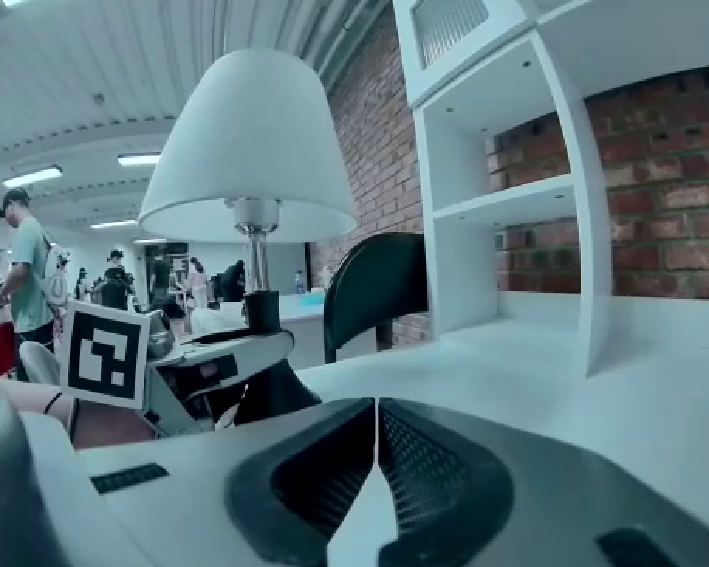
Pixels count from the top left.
Where in the image do you see a lamp, and how far from the camera (in centimetres)?
251,157, 14.4cm
